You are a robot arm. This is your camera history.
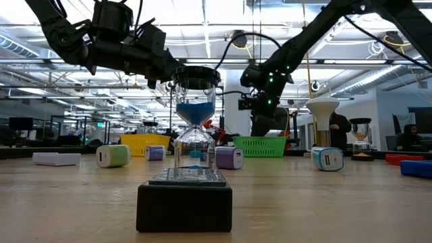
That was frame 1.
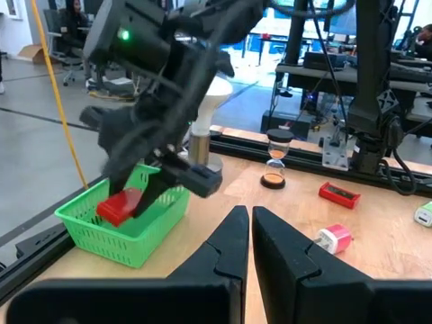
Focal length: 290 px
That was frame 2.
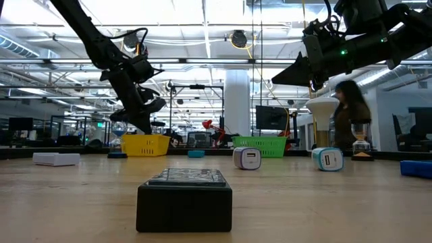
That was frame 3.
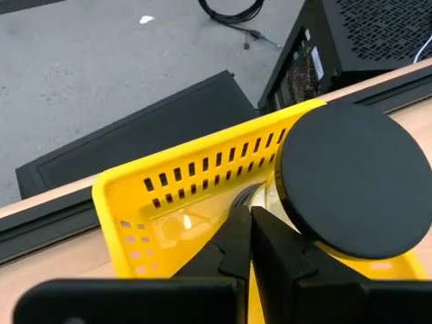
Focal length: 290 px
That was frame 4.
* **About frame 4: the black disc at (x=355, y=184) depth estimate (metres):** 0.08
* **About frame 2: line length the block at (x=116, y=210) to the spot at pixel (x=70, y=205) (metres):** 0.06
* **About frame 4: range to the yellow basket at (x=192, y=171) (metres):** 0.14
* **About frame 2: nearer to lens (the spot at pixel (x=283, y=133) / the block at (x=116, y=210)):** block at (x=116, y=210)
